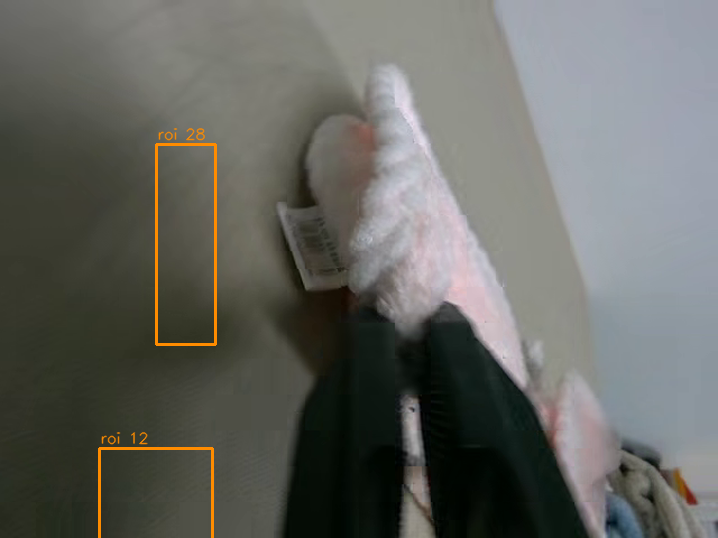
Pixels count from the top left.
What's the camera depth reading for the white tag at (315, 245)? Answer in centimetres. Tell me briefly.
In this image, the depth of the white tag at (315, 245) is roughly 11.8 cm.
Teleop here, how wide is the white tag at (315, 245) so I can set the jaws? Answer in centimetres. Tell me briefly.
From the image, the width of the white tag at (315, 245) is estimated at 1.1 cm.
